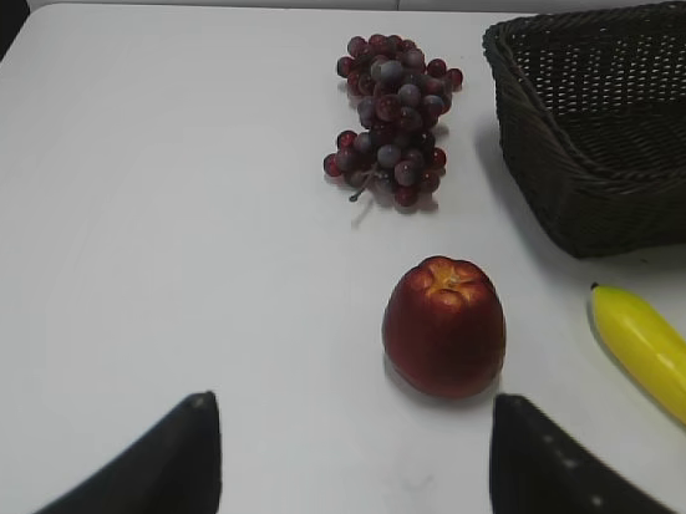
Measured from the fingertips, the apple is 21.0 cm away.
